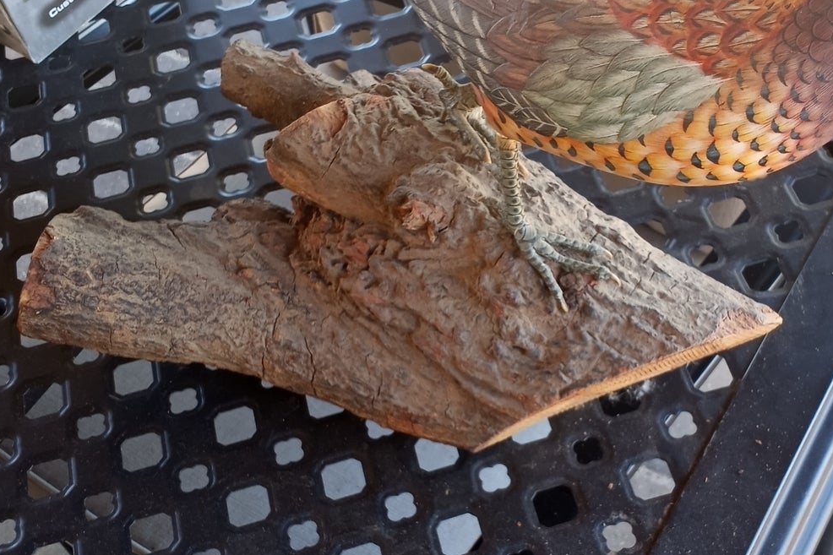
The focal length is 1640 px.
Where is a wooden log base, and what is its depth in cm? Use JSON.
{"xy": [378, 272], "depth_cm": 92.4}
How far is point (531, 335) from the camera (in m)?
0.89
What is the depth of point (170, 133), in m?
1.09
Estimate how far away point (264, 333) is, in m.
0.93
